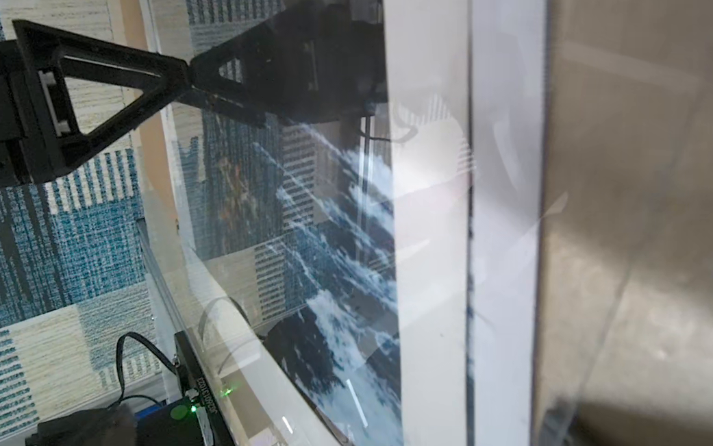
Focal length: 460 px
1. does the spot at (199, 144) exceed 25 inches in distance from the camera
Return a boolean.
False
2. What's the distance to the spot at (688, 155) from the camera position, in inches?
2.6
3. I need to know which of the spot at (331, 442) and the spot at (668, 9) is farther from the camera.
spot at (331, 442)
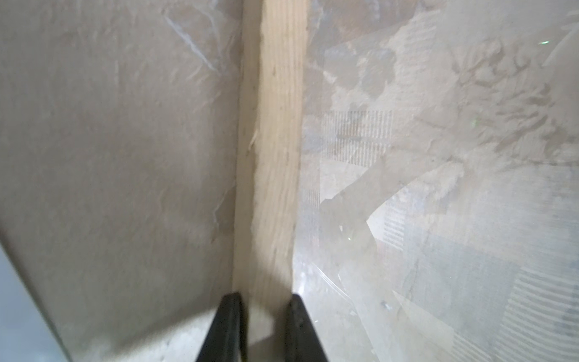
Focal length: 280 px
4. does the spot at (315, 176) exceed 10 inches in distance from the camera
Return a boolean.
False
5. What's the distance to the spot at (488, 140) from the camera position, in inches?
5.8
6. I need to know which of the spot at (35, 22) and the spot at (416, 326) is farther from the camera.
spot at (416, 326)
